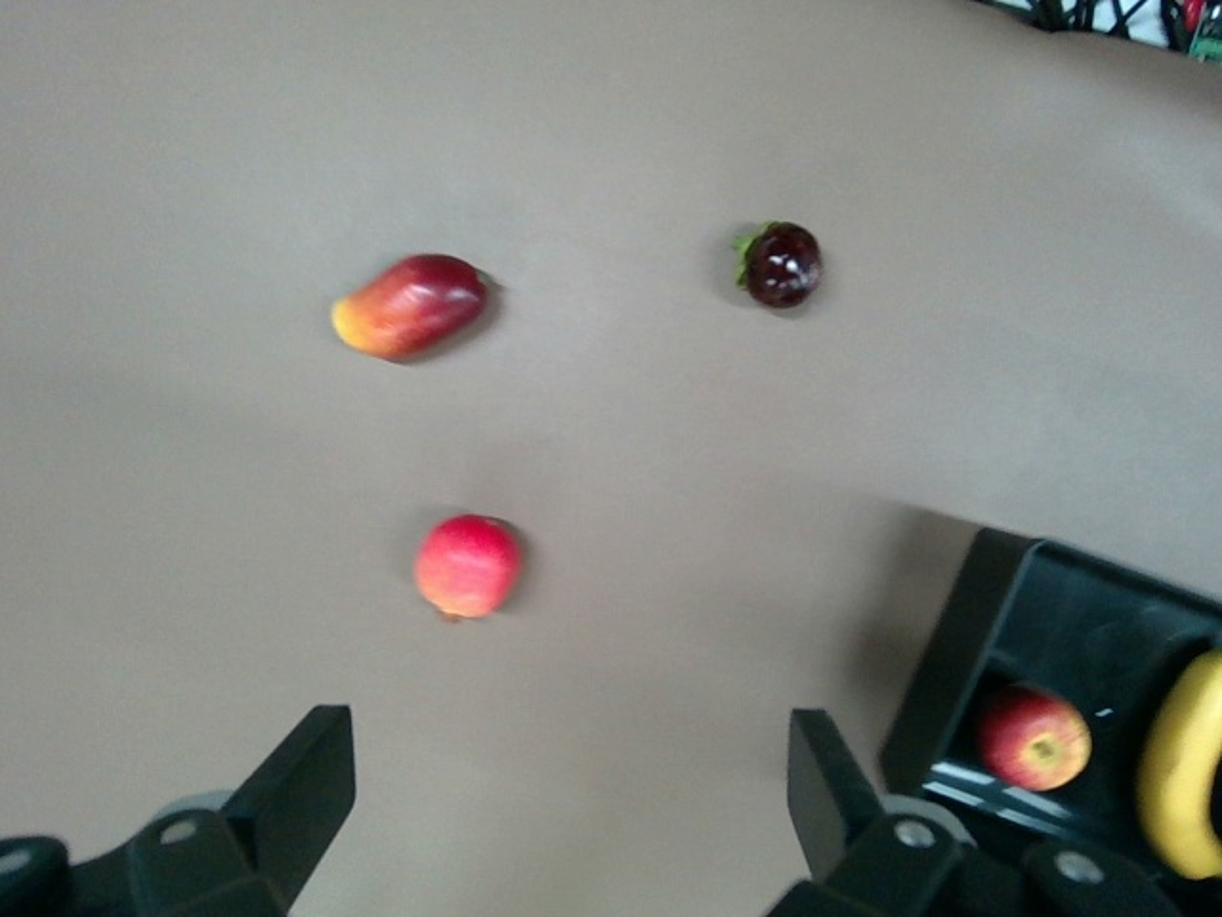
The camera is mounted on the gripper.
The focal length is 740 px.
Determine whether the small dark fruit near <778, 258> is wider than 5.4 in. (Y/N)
N.
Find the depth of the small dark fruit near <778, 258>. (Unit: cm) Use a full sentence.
In this image, the depth of the small dark fruit near <778, 258> is roughly 52.9 cm.
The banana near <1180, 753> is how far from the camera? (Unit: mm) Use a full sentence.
From where the picture was taken, the banana near <1180, 753> is about 557 mm away.
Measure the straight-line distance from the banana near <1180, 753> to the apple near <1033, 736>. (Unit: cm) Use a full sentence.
From the banana near <1180, 753> to the apple near <1033, 736> it is 12.7 cm.
